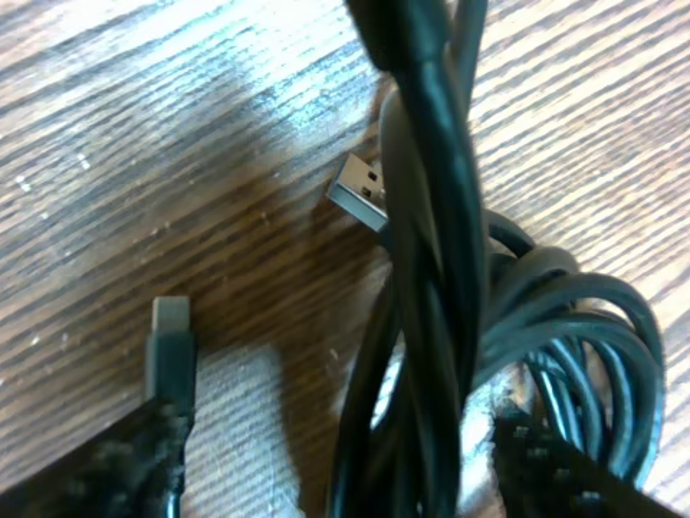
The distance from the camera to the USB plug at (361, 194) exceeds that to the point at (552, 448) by 1.2 in.
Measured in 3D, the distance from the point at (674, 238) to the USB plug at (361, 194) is 3.5 in.
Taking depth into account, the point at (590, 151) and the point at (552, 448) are 3.0 in apart.
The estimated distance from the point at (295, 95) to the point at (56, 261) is 2.5 in.
